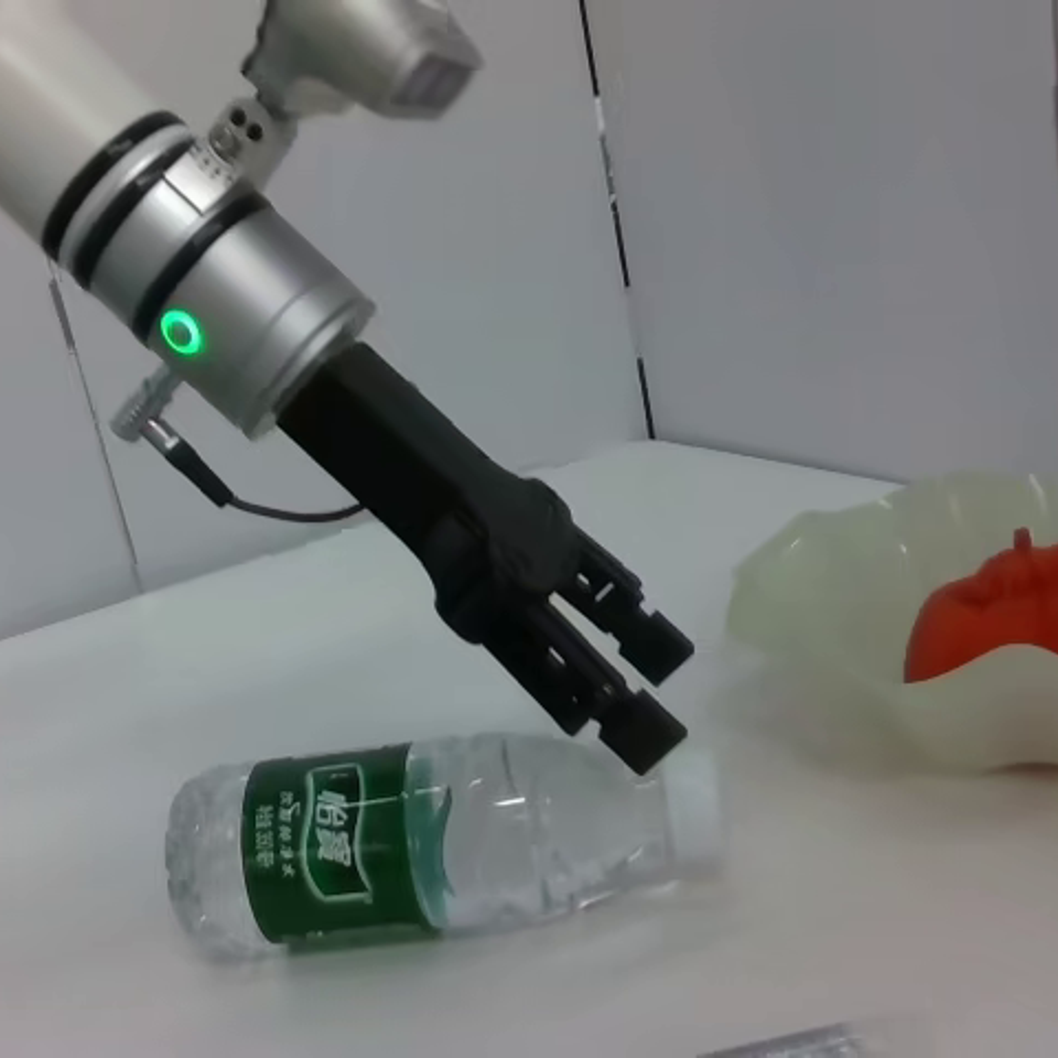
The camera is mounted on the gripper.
the bottle width across: 58 millimeters
object length the bottle: 172 millimeters
depth to the bottle: 409 millimeters
